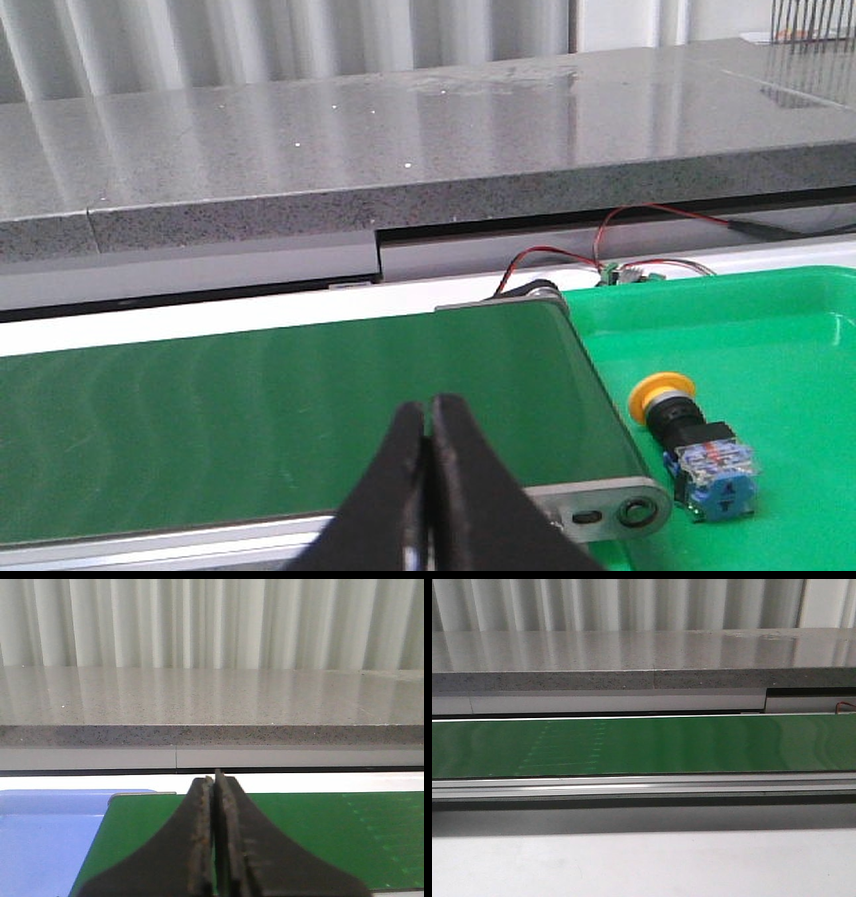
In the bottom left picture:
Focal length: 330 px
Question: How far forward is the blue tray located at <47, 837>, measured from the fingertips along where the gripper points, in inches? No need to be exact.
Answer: 10 inches

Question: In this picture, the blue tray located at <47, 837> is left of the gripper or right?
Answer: left

